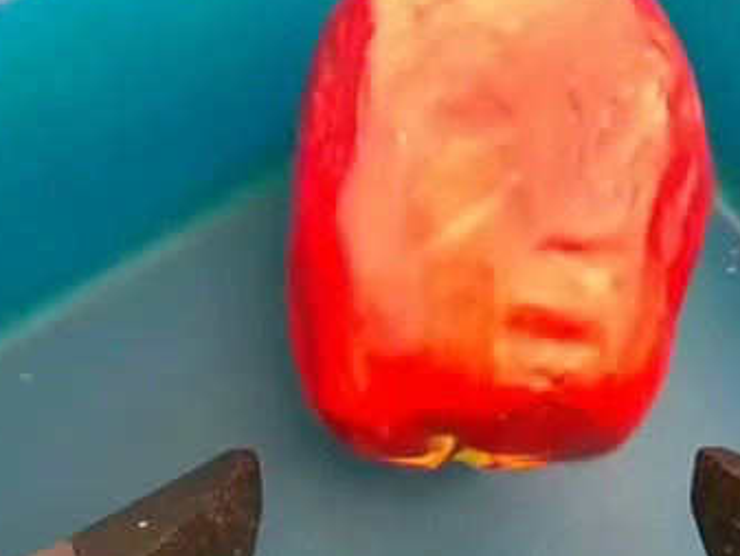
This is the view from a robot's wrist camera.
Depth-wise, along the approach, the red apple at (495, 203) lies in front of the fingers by 0.4 inches.
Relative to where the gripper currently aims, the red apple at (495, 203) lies 0.0 inches right and 1.6 inches up.
